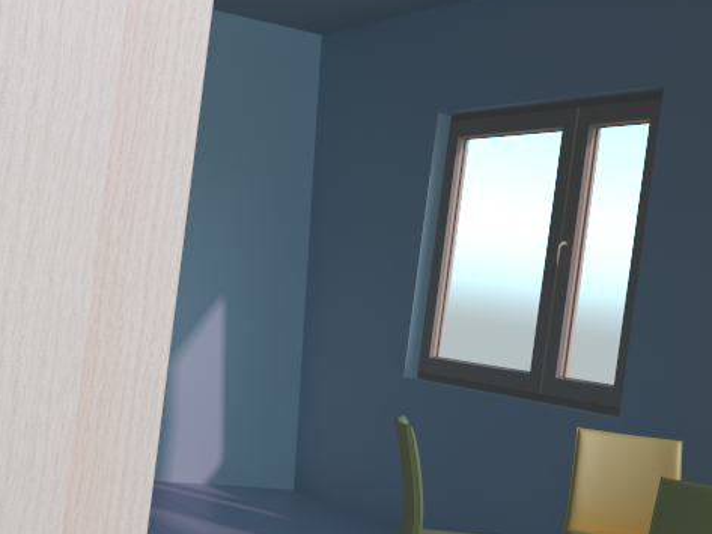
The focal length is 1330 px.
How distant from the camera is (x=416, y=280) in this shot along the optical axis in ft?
21.0

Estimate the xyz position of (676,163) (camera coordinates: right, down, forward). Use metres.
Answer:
(1.17, -0.38, 5.07)

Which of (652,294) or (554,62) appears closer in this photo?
(652,294)

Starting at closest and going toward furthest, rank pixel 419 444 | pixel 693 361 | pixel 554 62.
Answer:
pixel 693 361 < pixel 554 62 < pixel 419 444

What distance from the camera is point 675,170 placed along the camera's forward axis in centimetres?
507

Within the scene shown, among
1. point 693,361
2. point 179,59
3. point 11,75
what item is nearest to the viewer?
point 11,75

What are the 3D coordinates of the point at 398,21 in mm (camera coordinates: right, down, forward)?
(206, -1233, 6856)

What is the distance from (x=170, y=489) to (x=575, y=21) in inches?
115

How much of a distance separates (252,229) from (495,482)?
2176mm

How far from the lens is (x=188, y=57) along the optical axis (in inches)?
22.7

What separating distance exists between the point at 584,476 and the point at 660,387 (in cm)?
72

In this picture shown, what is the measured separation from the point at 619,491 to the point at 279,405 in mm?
3019

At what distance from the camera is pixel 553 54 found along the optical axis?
5.77 meters

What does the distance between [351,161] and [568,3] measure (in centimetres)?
171

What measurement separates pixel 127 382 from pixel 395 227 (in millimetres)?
6072

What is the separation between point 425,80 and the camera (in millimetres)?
6572

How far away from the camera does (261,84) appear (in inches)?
287

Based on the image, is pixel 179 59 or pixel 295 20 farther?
pixel 295 20

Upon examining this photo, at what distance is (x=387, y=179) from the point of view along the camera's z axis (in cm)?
675

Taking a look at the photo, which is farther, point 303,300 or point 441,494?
point 303,300

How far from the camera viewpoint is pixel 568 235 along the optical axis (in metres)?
5.61

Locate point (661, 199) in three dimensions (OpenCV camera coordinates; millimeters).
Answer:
(1130, -247, 5105)

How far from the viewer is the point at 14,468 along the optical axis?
0.52m
